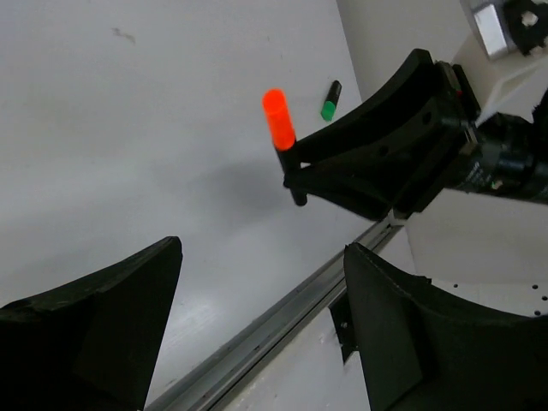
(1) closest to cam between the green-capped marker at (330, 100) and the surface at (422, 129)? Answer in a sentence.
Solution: The closer one is the surface at (422, 129).
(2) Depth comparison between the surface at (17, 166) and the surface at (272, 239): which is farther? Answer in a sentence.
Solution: The surface at (272, 239) is the farther one.
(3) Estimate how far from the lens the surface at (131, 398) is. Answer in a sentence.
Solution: The depth is 4.0 inches.
